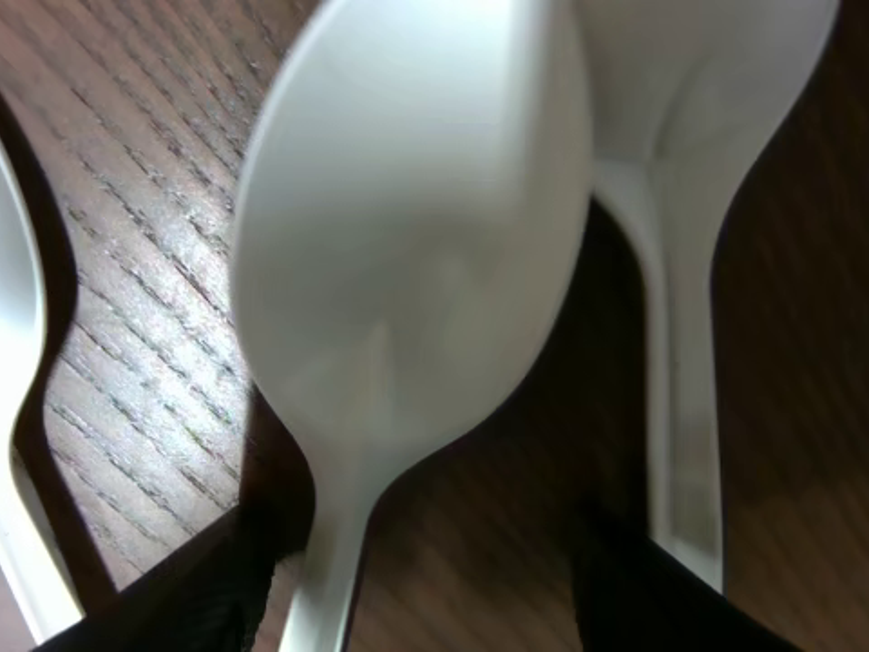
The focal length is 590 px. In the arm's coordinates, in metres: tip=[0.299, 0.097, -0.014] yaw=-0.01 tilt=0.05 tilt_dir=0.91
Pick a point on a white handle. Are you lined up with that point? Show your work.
White handle: at (29, 562)
Where the gripper would land: (408, 535)
Gap right in the image ≈ -0.060 m
Gap up in the image ≈ -0.004 m
Image right, in the arm's axes = (cos(yaw), sin(yaw)) = (cos(-0.01), sin(-0.01)) = (1.000, -0.010)
Image up, in the arm's axes = (-sin(yaw), cos(yaw)) = (0.010, 1.000)
Move = gap right × image right + gap up × image up = -0.060 × (1.000, -0.010) + (-0.004) × (0.010, 1.000) = (-0.060, -0.003) m
New position = tip + move = (0.299, 0.097) + (-0.060, -0.003) = (0.239, 0.094) m
Distance to move = √((-0.060)² + (-0.003)²) = 0.060 m
Lined up (within 0.02 m)? 0.060 ≥ 0.02, so no
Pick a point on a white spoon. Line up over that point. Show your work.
White spoon: at (701, 64)
Where the gripper would land: (408, 535)
Gap right in the image ≈ 0.033 m
Gap up in the image ≈ 0.070 m
Image right, in the arm's axes = (cos(yaw), sin(yaw)) = (cos(-0.01), sin(-0.01)) = (1.000, -0.010)
Image up, in the arm's axes = (-sin(yaw), cos(yaw)) = (0.010, 1.000)
Move = gap right × image right + gap up × image up = 0.033 × (1.000, -0.010) + 0.070 × (0.010, 1.000) = (0.034, 0.070) m
New position = tip + move = (0.299, 0.097) + (0.034, 0.070) = (0.333, 0.167) m
Distance to move = √(0.034² + 0.070²) = 0.078 m
Already lined up (within 0.02 m)? 0.078 ≥ 0.02, so no
